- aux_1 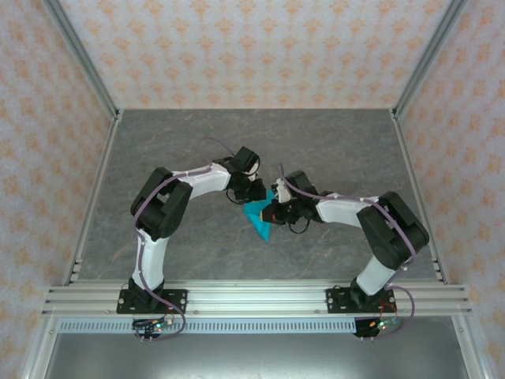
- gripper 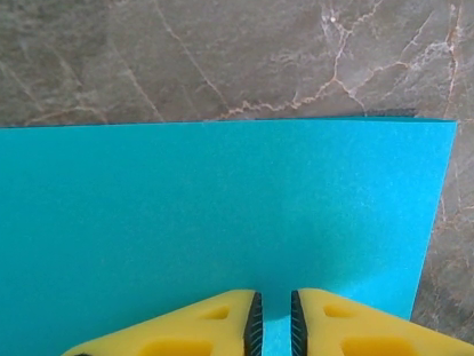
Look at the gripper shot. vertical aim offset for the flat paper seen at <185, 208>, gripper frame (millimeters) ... up: 28
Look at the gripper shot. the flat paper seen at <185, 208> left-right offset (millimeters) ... left: 16
